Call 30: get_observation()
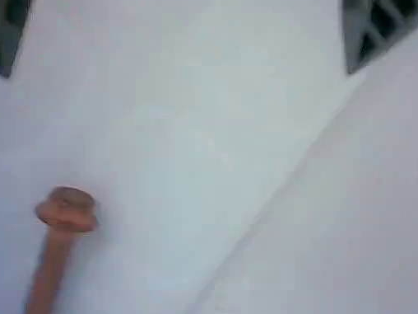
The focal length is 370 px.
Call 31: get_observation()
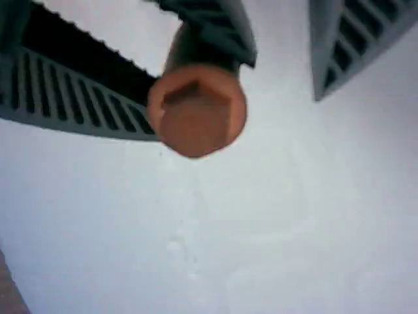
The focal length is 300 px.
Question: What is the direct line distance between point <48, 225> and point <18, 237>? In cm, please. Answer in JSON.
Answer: {"answer_cm": 2.3}

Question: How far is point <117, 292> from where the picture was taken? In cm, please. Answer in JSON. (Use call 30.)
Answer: {"answer_cm": 25.9}

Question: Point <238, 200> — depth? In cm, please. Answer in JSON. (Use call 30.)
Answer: {"answer_cm": 26.7}

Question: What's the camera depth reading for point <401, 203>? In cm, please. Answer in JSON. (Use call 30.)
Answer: {"answer_cm": 27.2}

